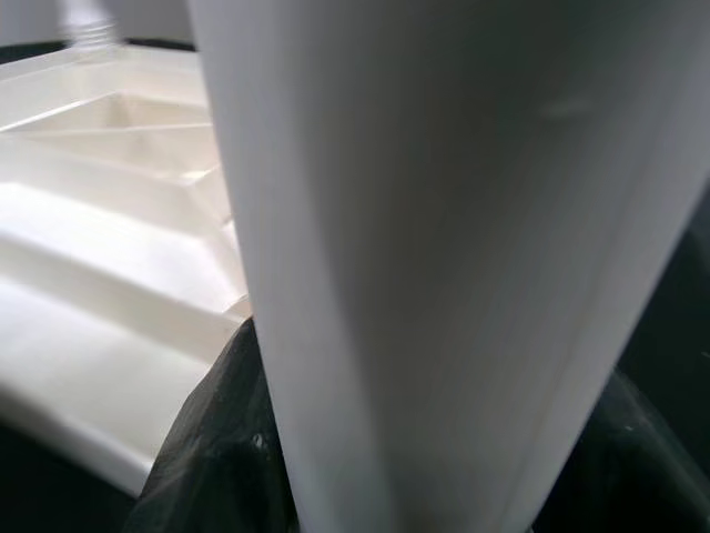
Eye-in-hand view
The range from the camera to the point at x=274, y=500 is 59 mm.
The range from the camera to the point at x=427, y=58 is 42 mm.
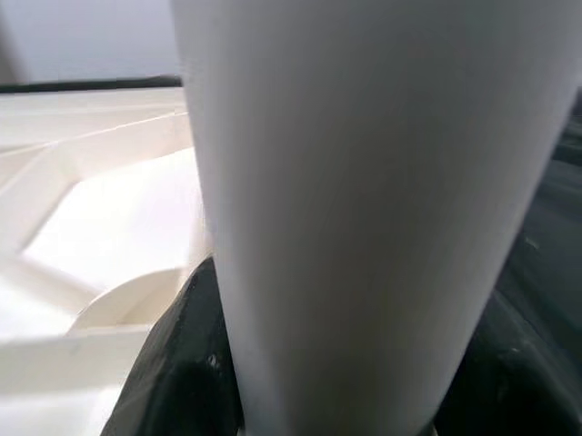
The range from the camera to the leg near x=364, y=209 is 49 mm.
The range from the camera to the point at x=298, y=199 is 50 mm.
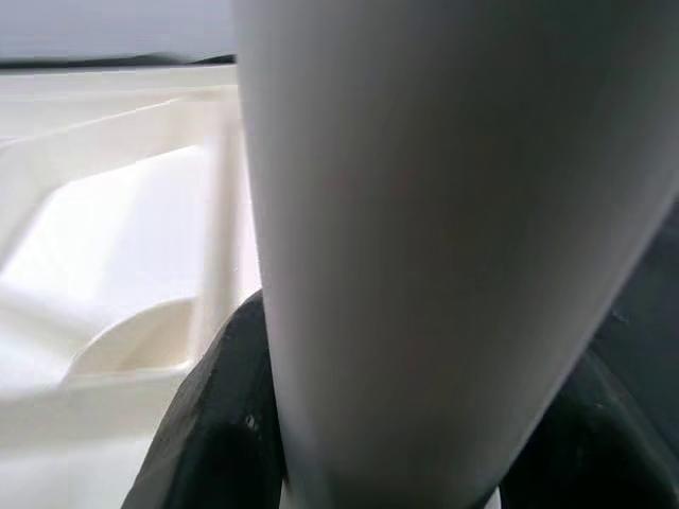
The range from the camera to the point at x=245, y=335 is 67 mm.
The range from the camera to the point at x=514, y=161 is 45 mm.
